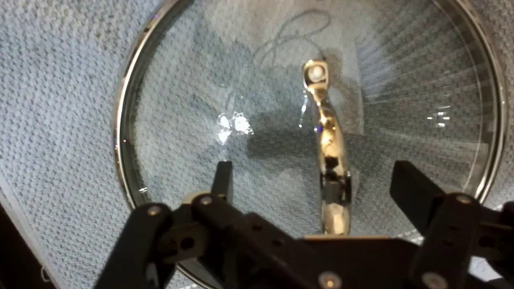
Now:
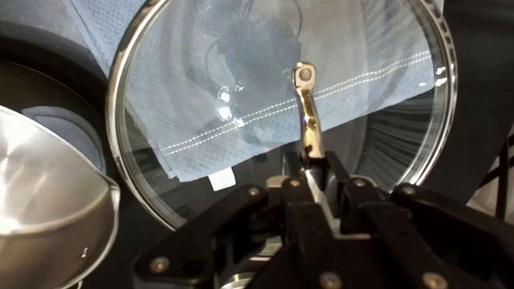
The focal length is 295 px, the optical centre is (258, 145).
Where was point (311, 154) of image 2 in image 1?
moved
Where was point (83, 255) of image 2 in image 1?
out of view
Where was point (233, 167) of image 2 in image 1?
out of view
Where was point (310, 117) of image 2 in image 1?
moved
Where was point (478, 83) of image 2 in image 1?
out of view
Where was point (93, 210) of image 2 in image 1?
out of view
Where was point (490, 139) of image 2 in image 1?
out of view
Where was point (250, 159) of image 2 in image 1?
out of view
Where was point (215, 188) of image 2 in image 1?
out of view
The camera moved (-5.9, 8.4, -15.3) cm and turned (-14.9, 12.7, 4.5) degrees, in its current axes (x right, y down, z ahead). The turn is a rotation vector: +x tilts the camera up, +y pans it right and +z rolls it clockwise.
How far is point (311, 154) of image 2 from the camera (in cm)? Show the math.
Match in image 1: it moved, so can't triangulate
Estimated depth ≈ 16.2 cm
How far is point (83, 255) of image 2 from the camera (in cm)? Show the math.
Match in image 1: out of view, so can't triangulate
Estimated depth ≈ 34.3 cm
